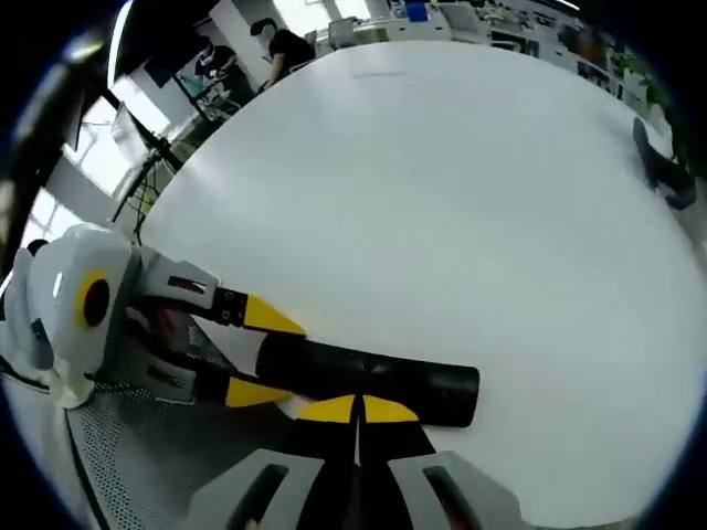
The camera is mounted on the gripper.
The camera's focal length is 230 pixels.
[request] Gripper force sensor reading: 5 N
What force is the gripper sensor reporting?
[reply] 5 N
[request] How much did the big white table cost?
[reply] The photo can't tell us that.
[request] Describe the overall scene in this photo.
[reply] A wide-angle view looks across a large white tabletop in a bright room that seems to be an office or lab. Two grippers with yellow-tipped fingers are near a black cylindrical object at the bottom of the picture. People in dark clothing, desks and windows are visible in the background.
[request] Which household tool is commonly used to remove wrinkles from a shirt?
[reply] An iron
[request] The point at column 541, row 385 is how far from the camera? [centimetres]
[reply] 10.6
[request] Roughly how far is the point at column 246, row 214 from the point at column 365, row 378 in the actual scene? [centimetres]
[reply] 23.7
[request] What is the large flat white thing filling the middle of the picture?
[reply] It is a white tabletop.
